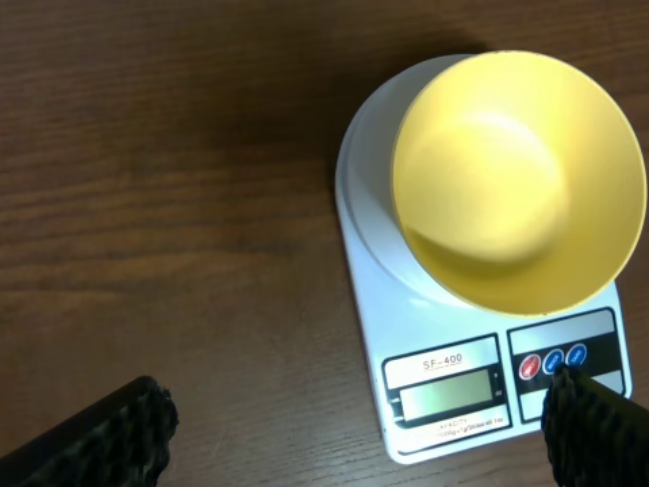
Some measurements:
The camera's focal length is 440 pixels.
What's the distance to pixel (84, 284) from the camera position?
around 25.7 centimetres
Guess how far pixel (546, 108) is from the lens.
around 21.1 centimetres
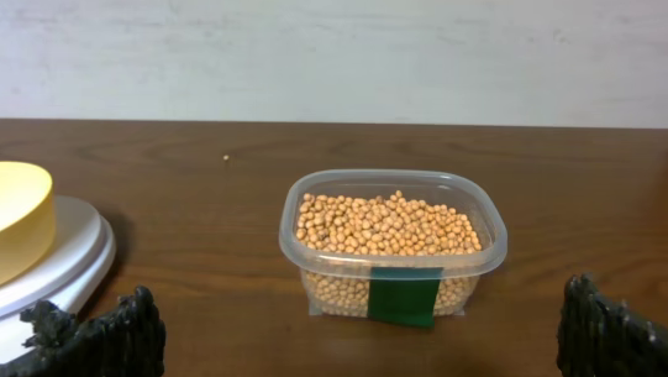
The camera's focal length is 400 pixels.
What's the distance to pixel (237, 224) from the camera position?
around 39.9 centimetres
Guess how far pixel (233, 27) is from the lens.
around 54.8 centimetres
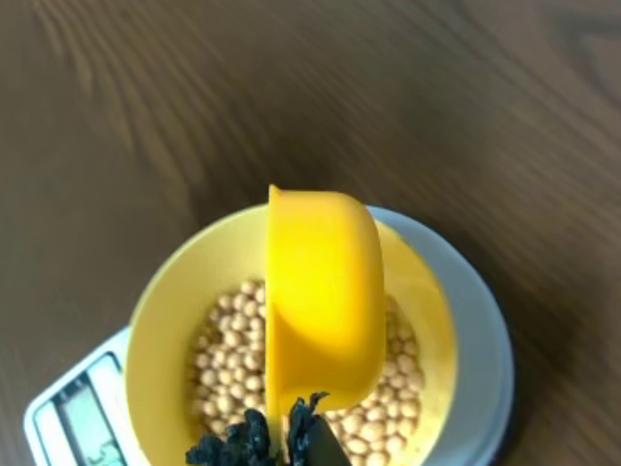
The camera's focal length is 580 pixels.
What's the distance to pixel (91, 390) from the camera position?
around 27.4 centimetres
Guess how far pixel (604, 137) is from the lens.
around 31.2 centimetres
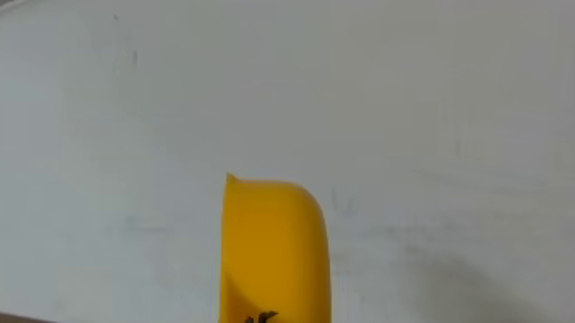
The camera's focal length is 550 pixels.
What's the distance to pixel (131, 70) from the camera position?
around 40.1 centimetres
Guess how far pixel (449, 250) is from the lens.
around 36.4 centimetres
